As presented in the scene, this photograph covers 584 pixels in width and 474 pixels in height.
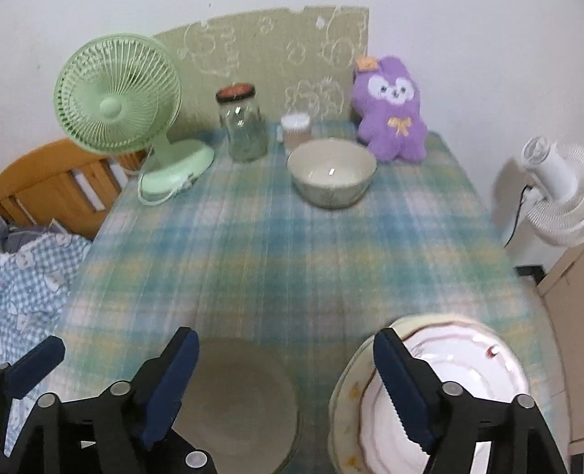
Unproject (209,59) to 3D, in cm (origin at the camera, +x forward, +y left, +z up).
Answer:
(49.1, 17.1, 38.3)

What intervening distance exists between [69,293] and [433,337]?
1.746 ft

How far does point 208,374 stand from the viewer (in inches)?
7.91

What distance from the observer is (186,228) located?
1.414 feet

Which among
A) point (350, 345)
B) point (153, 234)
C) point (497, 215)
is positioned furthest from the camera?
point (497, 215)

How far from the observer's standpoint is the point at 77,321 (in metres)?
0.326

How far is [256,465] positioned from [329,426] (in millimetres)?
104

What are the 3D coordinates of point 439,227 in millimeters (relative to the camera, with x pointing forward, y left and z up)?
(387, -224, 17)

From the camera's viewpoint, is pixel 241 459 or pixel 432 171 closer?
pixel 241 459

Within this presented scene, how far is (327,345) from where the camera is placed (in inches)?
11.42

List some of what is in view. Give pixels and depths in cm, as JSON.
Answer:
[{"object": "cream plate", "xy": [346, 406], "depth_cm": 20.7}, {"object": "white plate", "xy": [478, 372], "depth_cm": 21.5}, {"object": "purple plush toy", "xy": [392, 109], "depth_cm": 45.2}]

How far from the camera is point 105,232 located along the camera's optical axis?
0.449 m

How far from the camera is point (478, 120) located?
553 mm

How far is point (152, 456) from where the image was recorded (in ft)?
0.183

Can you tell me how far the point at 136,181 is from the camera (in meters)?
0.546

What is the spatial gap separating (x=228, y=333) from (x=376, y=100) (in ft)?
1.502

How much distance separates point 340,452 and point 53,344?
0.763 feet

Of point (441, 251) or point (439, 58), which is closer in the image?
point (441, 251)
